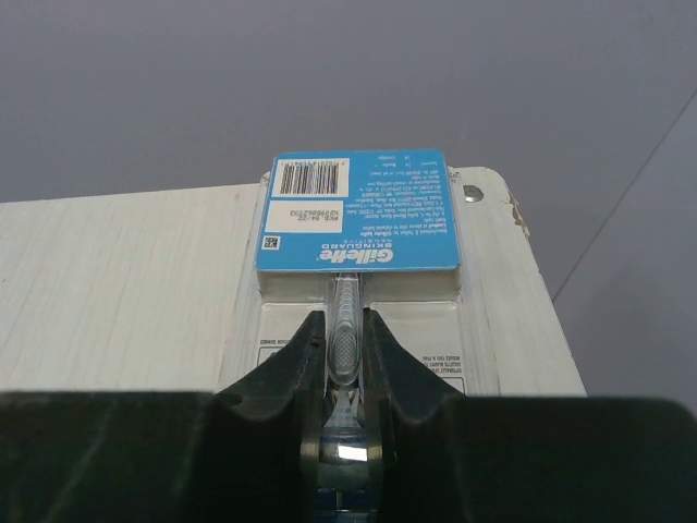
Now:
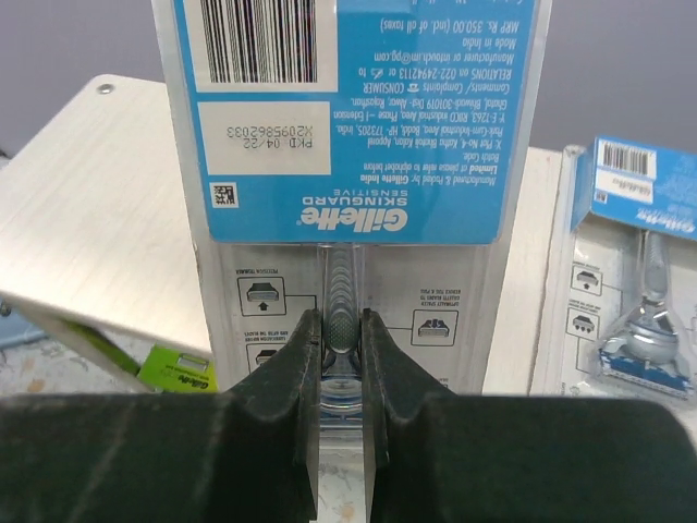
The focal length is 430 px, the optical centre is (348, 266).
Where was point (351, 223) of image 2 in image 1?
moved
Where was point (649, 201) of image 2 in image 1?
[336, 227]
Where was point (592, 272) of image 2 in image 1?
hidden
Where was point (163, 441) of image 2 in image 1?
on the gripper
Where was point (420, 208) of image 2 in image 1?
moved
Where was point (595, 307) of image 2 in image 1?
hidden
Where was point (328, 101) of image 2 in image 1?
moved
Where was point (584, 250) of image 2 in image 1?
[273, 318]
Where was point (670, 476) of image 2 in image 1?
on the gripper
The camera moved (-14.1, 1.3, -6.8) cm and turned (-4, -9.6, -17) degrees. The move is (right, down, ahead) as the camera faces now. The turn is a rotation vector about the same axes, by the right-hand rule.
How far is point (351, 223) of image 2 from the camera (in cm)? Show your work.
In image 1: it moved, so can't triangulate
Depth ≈ 13.1 cm
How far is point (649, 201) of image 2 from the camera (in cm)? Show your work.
In image 1: (336, 227)
Lens distortion: small
Without the rotation = (336, 227) rotated by (4, 9.6, 17) degrees = (424, 205)
Shift in x = 424 − 649 = -225 px
Pixels from centre = 424 − 348 = 76 px
Depth = (focal length × move right − pixels from centre × move ahead) ÷ shift = (430 × (-14.1) − 76 × (-6.8)) ÷ (-225) = (-6063 − (-516.8)) ÷ (-225) = -5546.2 ÷ (-225) = 24.6 cm
